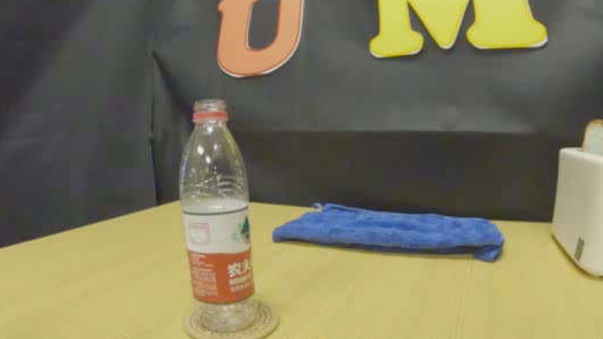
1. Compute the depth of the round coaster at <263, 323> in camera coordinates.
0.310 meters.
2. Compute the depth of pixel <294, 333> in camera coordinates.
0.296 meters.
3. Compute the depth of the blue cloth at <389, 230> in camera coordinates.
0.529 meters.
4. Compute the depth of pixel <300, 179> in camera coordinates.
0.836 meters.
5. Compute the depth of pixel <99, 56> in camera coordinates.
1.043 meters.
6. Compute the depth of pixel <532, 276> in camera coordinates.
0.368 meters.
